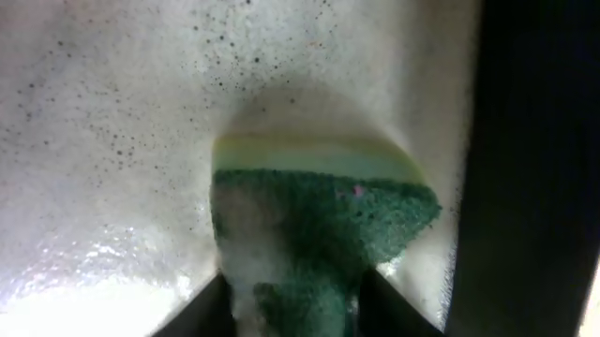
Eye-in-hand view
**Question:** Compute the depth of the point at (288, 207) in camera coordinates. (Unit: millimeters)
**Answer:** 68 mm.

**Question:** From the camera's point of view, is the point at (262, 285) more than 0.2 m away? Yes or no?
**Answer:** No.

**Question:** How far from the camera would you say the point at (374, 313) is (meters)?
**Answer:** 0.070 m.

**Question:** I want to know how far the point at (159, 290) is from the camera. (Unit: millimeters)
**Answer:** 96 mm.

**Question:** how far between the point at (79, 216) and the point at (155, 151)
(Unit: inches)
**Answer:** 1.2 in.

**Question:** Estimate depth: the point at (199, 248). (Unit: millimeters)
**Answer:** 94 mm.

